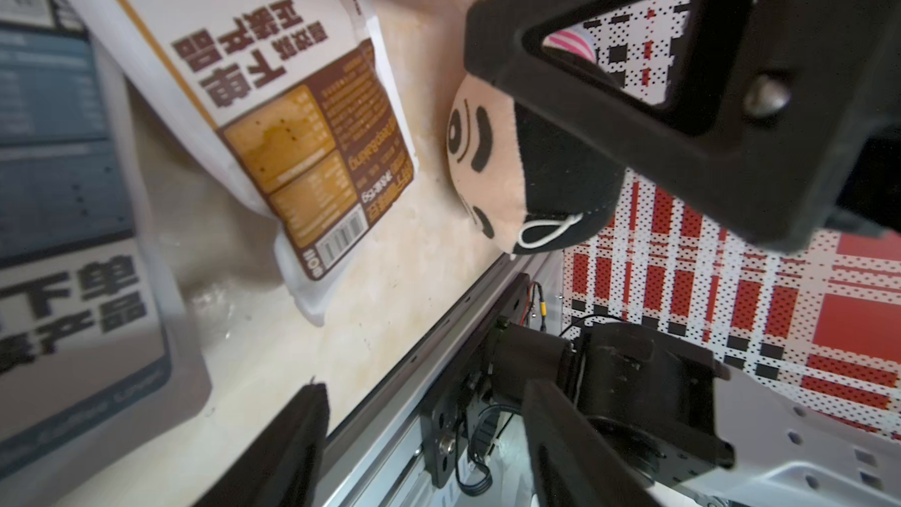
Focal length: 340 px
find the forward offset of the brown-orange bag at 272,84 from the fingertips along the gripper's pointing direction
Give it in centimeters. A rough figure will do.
around 4 centimeters
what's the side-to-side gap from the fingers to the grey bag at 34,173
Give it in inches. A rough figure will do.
3 inches to the left
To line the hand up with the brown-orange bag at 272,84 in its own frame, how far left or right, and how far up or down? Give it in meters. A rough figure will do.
0.04 meters to the left and 0.07 meters up
